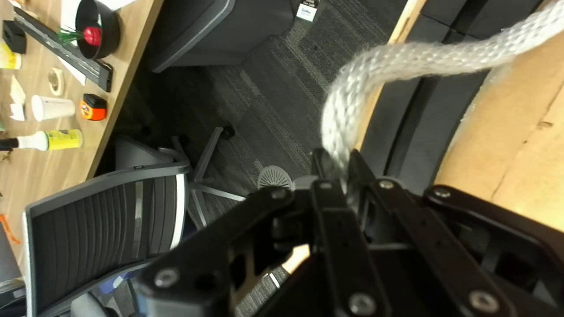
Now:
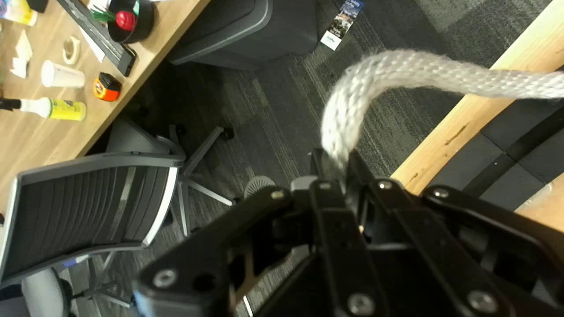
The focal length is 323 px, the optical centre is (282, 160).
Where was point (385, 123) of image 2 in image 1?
hidden
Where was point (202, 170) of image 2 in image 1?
[213, 174]
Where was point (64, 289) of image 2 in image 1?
[105, 314]
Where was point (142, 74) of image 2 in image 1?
[123, 86]
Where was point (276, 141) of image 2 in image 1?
[275, 128]
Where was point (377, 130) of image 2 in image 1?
hidden
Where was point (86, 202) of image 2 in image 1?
[100, 224]
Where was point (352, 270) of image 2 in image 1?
on the gripper
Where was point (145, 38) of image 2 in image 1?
[116, 48]
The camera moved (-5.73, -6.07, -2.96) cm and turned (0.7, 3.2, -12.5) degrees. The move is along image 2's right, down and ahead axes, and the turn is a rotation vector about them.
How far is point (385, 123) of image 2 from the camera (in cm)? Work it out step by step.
In image 1: hidden, so can't triangulate
Depth by eye ≈ 136.8 cm
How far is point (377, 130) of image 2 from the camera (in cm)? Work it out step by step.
In image 1: hidden, so can't triangulate
Depth by eye ≈ 138.4 cm
